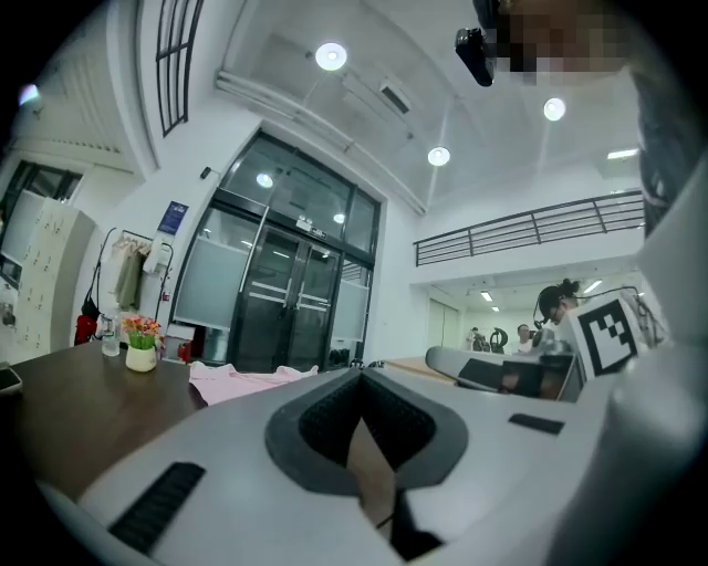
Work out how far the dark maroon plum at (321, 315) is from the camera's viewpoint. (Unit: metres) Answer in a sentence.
The camera can't see the dark maroon plum from here.

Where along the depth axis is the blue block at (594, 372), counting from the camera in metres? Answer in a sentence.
The camera can't see the blue block from here.

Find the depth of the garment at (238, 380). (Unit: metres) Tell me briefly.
Looks like 0.51 metres.

